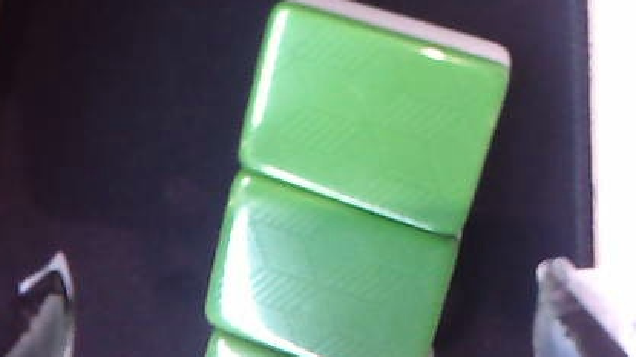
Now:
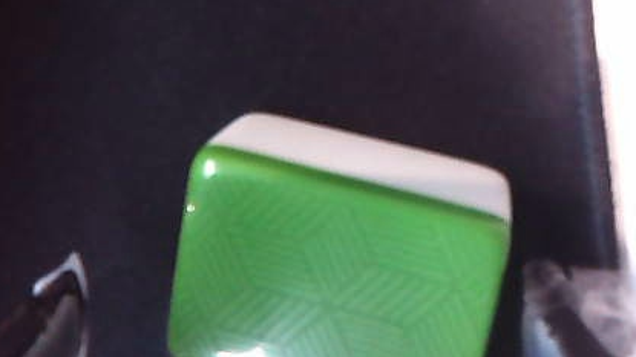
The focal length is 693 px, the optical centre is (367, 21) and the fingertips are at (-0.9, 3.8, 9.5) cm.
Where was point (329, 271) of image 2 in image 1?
[369, 97]
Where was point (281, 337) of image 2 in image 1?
[328, 148]
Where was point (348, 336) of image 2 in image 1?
[380, 148]
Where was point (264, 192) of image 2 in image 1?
[324, 36]
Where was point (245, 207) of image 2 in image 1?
[309, 47]
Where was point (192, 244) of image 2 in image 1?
[267, 73]
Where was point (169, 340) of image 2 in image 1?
[240, 150]
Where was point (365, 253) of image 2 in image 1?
[397, 85]
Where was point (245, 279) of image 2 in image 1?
[304, 102]
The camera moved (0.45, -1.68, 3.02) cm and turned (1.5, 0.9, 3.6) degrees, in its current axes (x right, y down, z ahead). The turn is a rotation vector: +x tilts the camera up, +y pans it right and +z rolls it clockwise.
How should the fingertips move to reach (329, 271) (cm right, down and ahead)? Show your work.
Same point in image 1: (369, 97)
Lens distortion: small
Without the rotation = (369, 97) rotated by (-1.5, -0.9, -3.6) degrees = (363, 115)
Parallax in y = 115 - 271 = -156 px
Pixels from centre = 115 - 21 = 94 px
Depth = (focal length * move down - pixels from centre * move ahead) / parallax = (693 * (-1.68) - 94 * 3.02) / (-156) = (-1164.24 - 283.88) / (-156) = -1448.12 / (-156) = 9.3 cm
Right of the camera = (x - centre x) * depth / focal length = (329 - 367) * 9.3 / 693 = -0.5 cm
Down from the camera = (y - centre y) * depth / focal length = (271 - 21) * 9.3 / 693 = 3.4 cm
Offset = (right, down, depth) - fingertips = (-0.5, 3.4, 9.3) - (-0.9, 3.8, 9.5) = (0.4, -0.4, -0.2) cm
Would closing now pinch that exact spot? yes
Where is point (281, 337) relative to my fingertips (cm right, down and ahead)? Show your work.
Same point in image 1: (328, 148)
Lens distortion: small
Without the rotation = (328, 148) rotated by (-1.5, -0.9, -3.6) degrees = (326, 170)
Parallax in y = 170 - 337 = -167 px
Pixels from centre = 170 - 21 = 149 px
Depth = (focal length * move down - pixels from centre * move ahead) / parallax = (693 * (-1.68) - 149 * 3.02) / (-167) = (-1164.24 - 449.98) / (-167) = -1614.22 / (-167) = 9.7 cm
Right of the camera = (x - centre x) * depth / focal length = (281 - 367) * 9.7 / 693 = -1.2 cm
Down from the camera = (y - centre y) * depth / focal length = (337 - 21) * 9.7 / 693 = 4.4 cm
Offset = (right, down, depth) - fingertips = (-1.2, 4.4, 9.7) - (-0.9, 3.8, 9.5) = (-0.3, 0.6, 0.2) cm
Would closing now pinch that exact spot? yes
